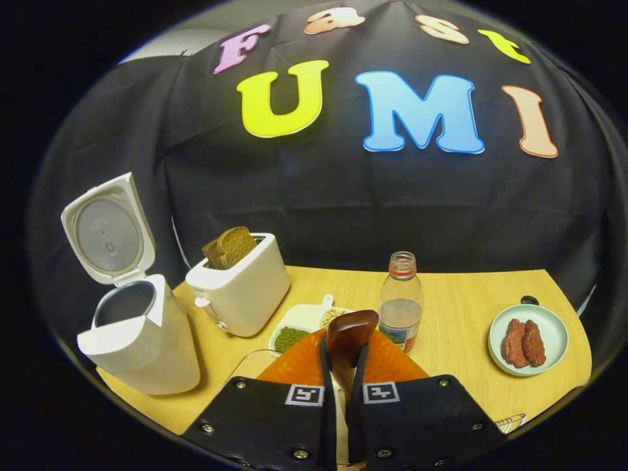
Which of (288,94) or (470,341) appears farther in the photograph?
(288,94)

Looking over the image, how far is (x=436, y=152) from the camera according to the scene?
47.1cm

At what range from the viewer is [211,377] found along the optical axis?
11.31 inches

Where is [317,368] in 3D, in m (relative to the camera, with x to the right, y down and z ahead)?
(-0.001, 0.074, 0.086)

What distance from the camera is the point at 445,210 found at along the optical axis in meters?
0.519

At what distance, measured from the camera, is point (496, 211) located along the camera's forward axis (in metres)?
0.449

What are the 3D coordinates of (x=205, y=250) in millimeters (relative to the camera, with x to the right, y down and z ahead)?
(-219, 32, 383)

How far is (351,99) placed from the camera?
0.487m

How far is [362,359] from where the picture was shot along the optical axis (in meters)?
0.089

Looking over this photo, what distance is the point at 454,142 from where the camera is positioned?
438 mm

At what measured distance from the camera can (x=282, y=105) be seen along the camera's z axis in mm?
547

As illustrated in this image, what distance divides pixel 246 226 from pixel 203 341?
0.480 meters

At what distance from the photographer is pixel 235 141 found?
0.631 metres

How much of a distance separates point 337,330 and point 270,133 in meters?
0.665

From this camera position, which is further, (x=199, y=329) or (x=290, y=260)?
(x=290, y=260)

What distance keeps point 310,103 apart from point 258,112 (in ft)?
0.592

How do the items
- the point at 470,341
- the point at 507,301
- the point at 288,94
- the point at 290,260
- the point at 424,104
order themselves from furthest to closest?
the point at 290,260
the point at 288,94
the point at 424,104
the point at 507,301
the point at 470,341

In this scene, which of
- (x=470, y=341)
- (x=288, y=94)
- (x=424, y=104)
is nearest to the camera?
(x=470, y=341)

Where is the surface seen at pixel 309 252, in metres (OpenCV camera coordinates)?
(-0.015, 0.064, 0.722)

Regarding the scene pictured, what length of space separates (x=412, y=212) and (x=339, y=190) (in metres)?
0.227

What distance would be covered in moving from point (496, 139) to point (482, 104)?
13.5 centimetres

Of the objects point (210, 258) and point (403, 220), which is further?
point (403, 220)

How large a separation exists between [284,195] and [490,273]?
67.6 centimetres
